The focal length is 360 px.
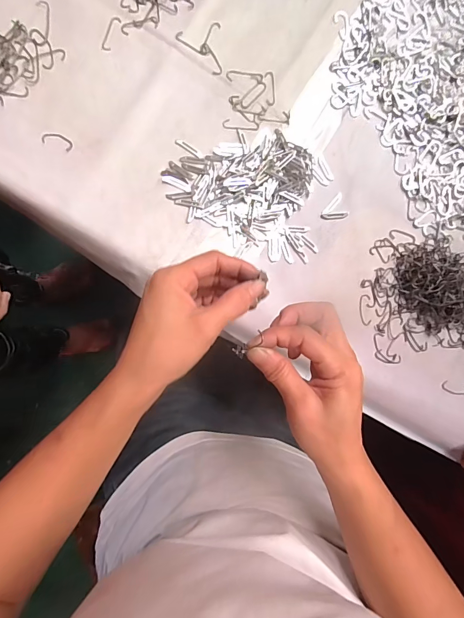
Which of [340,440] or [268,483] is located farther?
[268,483]

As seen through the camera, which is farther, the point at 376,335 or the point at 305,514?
the point at 376,335

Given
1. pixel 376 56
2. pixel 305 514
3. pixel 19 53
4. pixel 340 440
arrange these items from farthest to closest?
pixel 376 56
pixel 19 53
pixel 305 514
pixel 340 440

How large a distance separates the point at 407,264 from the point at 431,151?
15.0cm

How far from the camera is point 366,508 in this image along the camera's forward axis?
0.258 metres

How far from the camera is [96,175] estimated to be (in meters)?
0.405

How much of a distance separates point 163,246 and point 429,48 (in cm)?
42.7

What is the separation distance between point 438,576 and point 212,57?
0.556 meters

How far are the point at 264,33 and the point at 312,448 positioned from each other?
1.558 feet

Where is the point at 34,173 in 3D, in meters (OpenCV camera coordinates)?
(-0.218, -0.149, 0.395)

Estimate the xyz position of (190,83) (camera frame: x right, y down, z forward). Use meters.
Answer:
(-0.049, -0.267, 0.425)

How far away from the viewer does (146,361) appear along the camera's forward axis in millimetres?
233

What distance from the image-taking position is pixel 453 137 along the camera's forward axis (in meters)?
0.458

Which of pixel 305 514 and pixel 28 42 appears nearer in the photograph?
pixel 305 514

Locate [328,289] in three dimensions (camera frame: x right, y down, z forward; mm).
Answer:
(116, -24, 432)

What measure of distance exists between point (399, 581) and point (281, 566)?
0.098 meters

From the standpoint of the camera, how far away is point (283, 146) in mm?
426

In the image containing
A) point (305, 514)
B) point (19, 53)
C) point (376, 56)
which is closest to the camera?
point (305, 514)

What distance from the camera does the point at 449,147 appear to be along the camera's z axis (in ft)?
1.503

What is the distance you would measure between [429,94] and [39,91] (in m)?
0.471

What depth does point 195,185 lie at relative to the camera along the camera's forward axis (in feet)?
1.368

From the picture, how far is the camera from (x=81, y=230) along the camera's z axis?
0.399m

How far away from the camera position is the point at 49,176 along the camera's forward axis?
39.7 centimetres
